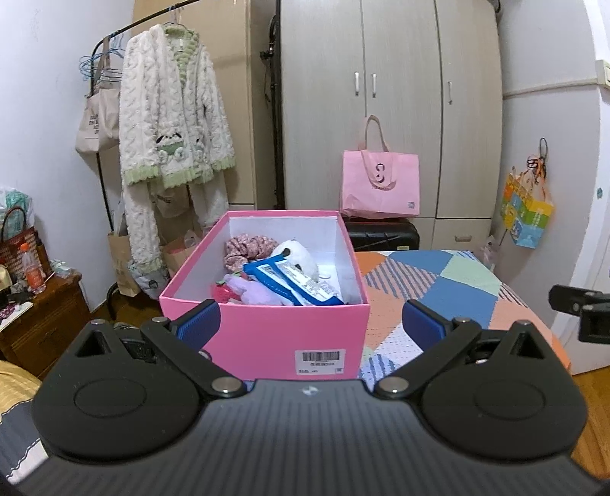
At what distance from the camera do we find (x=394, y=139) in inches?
44.45

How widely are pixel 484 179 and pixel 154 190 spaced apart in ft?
4.690

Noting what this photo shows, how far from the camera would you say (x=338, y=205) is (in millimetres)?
1248

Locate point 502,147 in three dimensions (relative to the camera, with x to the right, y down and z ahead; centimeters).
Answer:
(96.3, -43.2, 111.9)

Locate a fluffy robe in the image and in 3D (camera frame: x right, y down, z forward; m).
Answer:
(172,126), at (-0.479, -0.383, 0.874)

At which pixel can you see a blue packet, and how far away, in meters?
(294, 281), 0.380 meters

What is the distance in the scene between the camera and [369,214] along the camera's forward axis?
1107 mm

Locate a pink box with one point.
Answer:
(263, 336)

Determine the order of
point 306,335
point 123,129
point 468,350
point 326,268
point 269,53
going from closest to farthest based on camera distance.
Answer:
point 468,350, point 306,335, point 326,268, point 123,129, point 269,53

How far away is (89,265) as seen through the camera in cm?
114.7

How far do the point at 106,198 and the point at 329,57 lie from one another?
1.292m

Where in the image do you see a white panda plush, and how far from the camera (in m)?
[301,256], 0.438 m

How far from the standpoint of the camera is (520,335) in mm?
70

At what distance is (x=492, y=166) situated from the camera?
3.734ft

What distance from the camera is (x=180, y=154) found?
92.8 centimetres

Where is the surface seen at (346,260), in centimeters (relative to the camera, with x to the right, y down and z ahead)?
(5.4, 3.4, 38.9)

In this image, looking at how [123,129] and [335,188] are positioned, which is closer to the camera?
[123,129]

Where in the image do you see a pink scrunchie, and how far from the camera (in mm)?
(244, 246), 467 mm

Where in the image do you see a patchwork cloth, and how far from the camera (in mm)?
(450, 282), 468 mm

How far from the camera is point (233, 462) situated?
0.037 m

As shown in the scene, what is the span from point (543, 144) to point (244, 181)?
1.355 meters

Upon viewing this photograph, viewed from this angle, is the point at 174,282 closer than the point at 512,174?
Yes

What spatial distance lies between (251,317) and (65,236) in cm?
134.1
